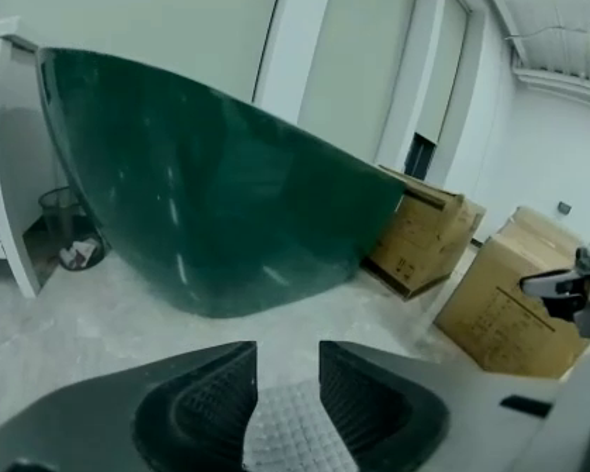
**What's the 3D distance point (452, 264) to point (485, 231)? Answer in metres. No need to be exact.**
I get 2.21 metres.

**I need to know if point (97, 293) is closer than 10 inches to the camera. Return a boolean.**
False

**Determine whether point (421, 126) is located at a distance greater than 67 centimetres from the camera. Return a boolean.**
True

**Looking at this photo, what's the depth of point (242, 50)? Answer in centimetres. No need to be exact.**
I'd say 82 centimetres.

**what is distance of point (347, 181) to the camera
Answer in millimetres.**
I'd estimate 496 millimetres.

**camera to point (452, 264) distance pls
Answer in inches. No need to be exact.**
I'd say 45 inches.

